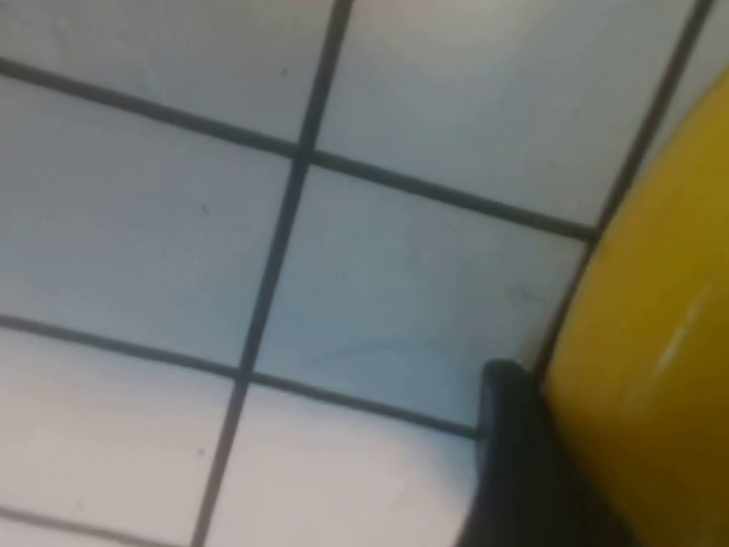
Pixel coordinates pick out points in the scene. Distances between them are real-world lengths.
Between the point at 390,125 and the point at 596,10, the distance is three centimetres.
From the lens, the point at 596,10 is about eleven centimetres away.
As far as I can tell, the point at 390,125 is eleven centimetres from the camera.
